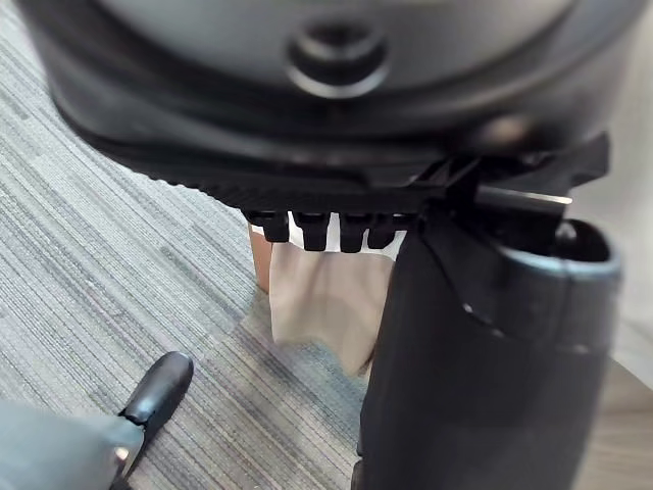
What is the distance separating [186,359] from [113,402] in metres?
0.133

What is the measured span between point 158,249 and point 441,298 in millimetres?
669

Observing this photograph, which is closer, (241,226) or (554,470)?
(554,470)

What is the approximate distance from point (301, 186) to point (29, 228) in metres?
0.778

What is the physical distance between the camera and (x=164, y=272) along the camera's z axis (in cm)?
59.4

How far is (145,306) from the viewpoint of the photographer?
56.8 cm

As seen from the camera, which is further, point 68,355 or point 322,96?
point 68,355

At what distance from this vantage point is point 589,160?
51 mm

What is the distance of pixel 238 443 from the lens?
52.9cm

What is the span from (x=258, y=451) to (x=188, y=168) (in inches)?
23.68

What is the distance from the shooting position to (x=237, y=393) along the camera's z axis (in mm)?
552

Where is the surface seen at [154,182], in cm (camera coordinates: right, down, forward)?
(-39.4, -16.7, 64.4)

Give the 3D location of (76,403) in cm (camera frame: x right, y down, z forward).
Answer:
(-44.1, 23.8, 50.1)

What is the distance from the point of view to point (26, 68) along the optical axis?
665 millimetres

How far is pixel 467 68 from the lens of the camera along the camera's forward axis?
4.4 centimetres

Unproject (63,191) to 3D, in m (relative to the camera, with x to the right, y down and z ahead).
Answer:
(-0.554, -0.140, 0.604)

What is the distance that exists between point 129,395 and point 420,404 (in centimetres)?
63.0

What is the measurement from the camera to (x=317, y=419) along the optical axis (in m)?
0.566

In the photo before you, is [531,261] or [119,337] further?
[119,337]

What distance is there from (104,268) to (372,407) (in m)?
0.681

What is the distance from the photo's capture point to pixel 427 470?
0.182 feet
